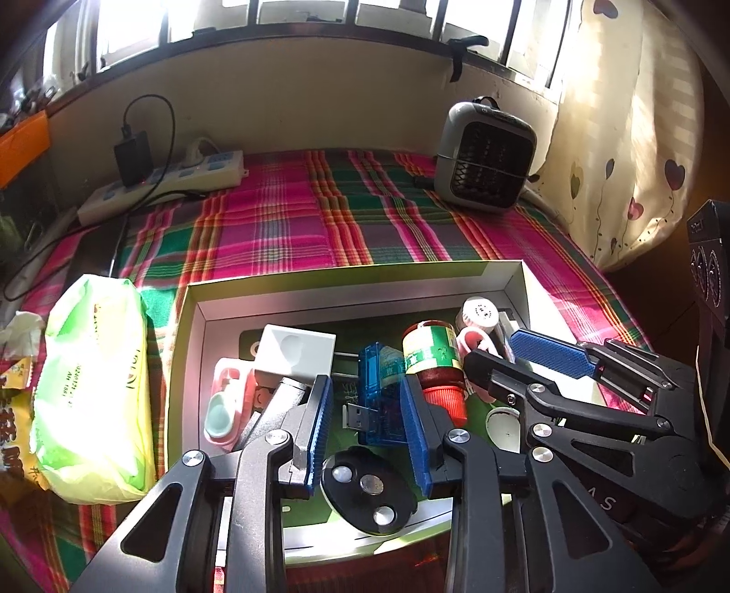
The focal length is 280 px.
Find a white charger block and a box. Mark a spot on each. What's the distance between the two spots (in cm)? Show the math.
White charger block: at (300, 355), depth ~ 14.1 cm
Box: at (219, 311), depth ~ 16.5 cm
Offset in the image plane ~ 6.4 cm
Depth offset = 16.5 - 14.1 = 2.4 cm
Distance = sqrt(offset in the image plane**2 + depth offset**2) = sqrt(6.4**2 + 2.4**2) = 6.8 cm
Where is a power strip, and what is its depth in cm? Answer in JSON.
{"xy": [219, 171], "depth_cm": 27.5}
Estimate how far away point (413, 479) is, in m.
0.12
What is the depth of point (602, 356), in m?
0.11
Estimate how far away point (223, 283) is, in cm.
15.1
